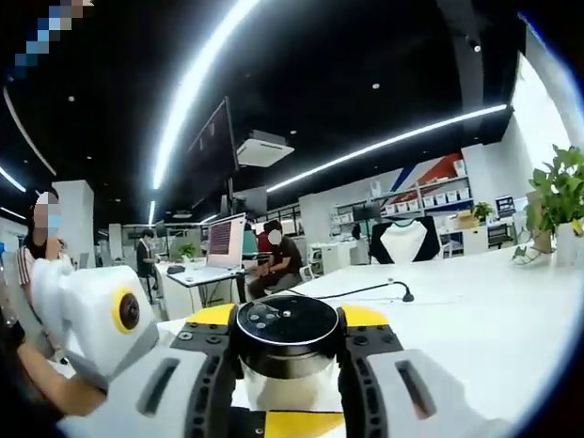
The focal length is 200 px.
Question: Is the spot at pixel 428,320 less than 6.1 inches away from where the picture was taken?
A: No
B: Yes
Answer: A

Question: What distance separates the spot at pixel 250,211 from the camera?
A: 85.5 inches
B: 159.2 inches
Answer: A

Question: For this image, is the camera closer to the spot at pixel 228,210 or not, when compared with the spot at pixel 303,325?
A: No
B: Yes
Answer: A

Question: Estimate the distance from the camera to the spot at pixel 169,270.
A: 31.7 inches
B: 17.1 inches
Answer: A

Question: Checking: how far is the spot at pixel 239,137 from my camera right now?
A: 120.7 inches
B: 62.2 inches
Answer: A

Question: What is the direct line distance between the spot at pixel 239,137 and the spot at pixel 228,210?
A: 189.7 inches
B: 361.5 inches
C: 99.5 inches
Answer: C

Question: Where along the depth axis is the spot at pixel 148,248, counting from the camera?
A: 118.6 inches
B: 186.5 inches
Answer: A

